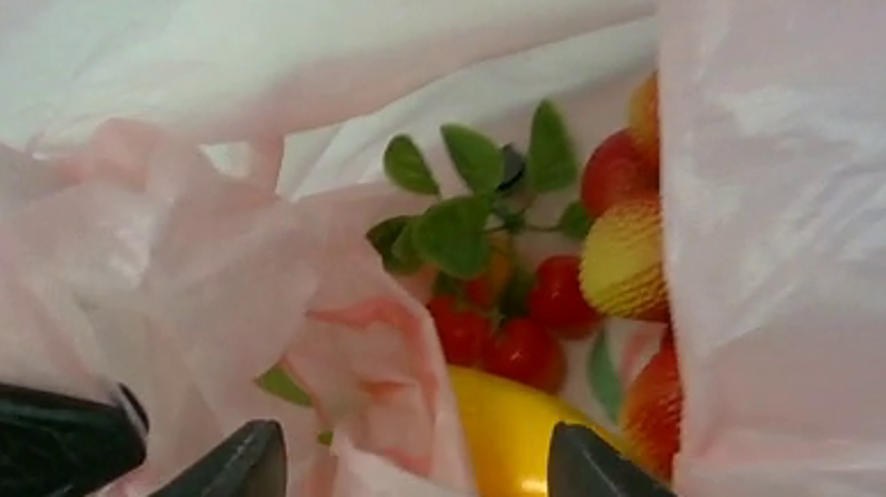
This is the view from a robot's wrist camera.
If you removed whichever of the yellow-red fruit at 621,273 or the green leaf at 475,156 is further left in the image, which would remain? The yellow-red fruit
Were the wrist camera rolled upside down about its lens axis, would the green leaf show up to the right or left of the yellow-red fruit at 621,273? Right
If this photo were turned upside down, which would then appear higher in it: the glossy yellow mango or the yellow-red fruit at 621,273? The glossy yellow mango
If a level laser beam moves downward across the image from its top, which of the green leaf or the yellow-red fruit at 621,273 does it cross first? The green leaf
